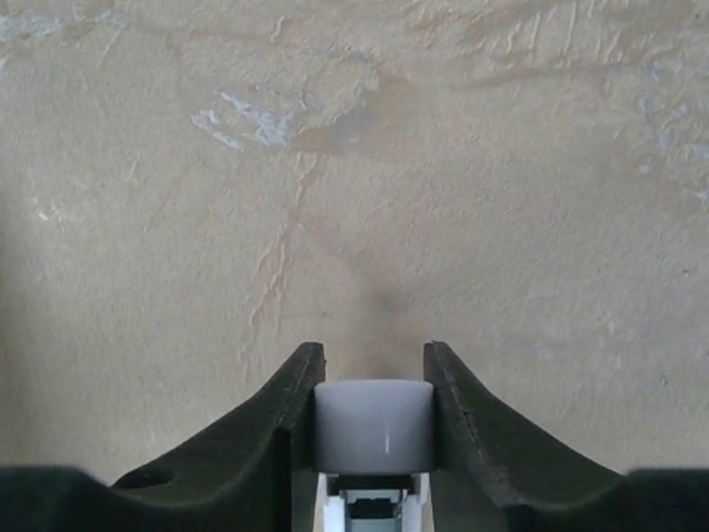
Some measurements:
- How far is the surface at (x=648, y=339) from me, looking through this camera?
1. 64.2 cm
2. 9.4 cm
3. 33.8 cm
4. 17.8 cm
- 4
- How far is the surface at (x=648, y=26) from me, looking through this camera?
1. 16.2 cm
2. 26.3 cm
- 1
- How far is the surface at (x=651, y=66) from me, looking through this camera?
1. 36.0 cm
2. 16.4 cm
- 2
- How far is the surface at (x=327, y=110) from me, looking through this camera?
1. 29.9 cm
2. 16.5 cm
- 2
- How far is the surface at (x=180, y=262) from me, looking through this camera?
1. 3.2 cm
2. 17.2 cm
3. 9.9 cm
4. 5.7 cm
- 2
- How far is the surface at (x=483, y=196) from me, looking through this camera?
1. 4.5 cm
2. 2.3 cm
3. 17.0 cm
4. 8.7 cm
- 3
